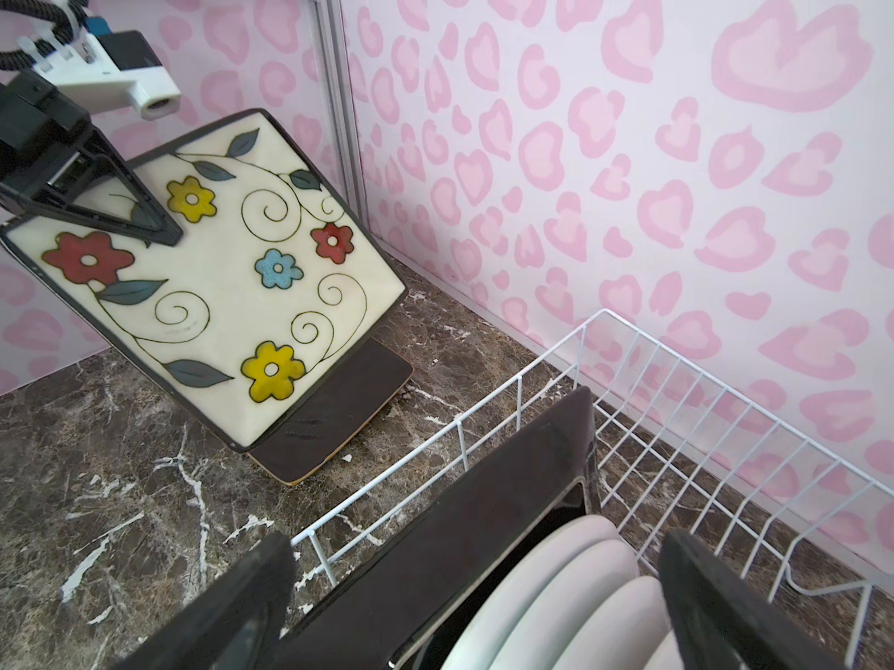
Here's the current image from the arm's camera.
What's the depth of the square flowered plate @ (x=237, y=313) in this frame? A rough figure will do. Say it as you would aloud.
Answer: Thirty-two centimetres
For alignment with the square flowered plate, what lateral step should the arm take? A rough figure will do. Say it as you would aloud.
Answer: Twenty-one centimetres left
